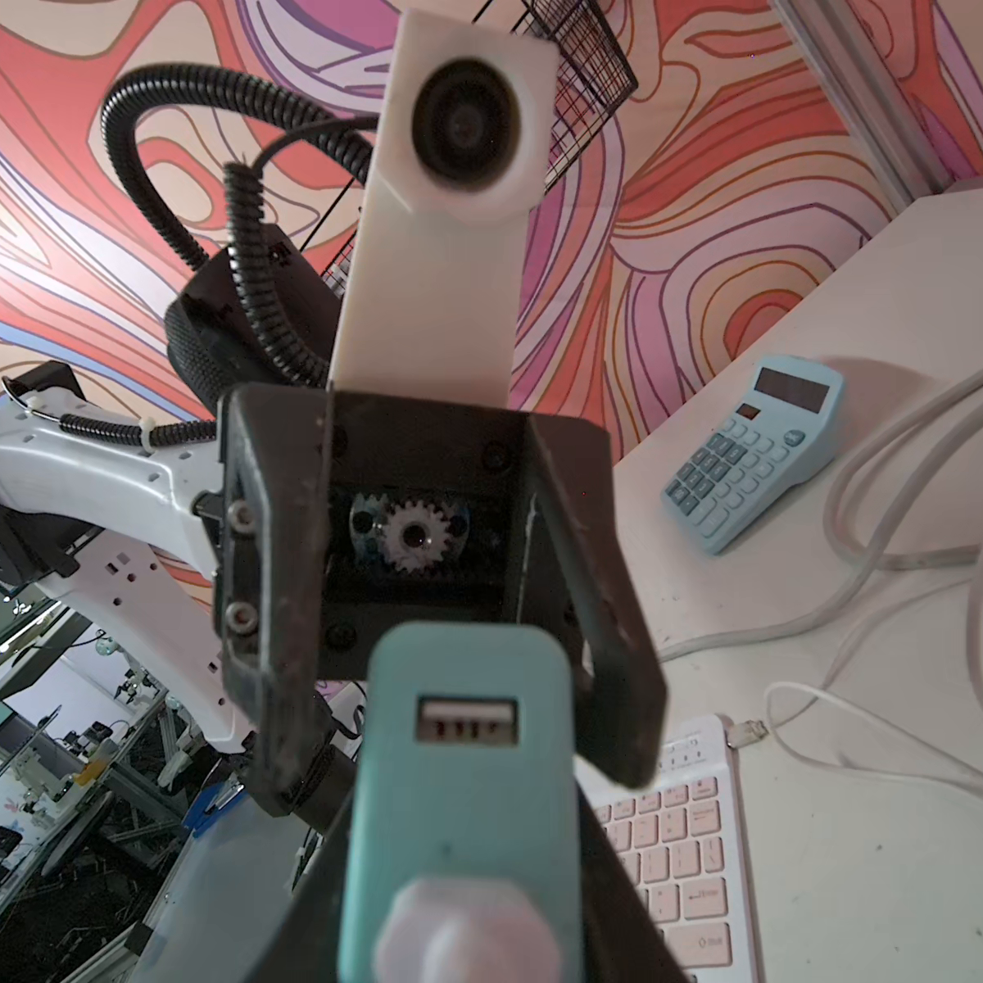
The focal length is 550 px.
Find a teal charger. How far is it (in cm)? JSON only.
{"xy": [467, 800], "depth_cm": 6.9}
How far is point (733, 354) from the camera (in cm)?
66.3
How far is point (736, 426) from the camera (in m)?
0.461
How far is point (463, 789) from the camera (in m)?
0.070
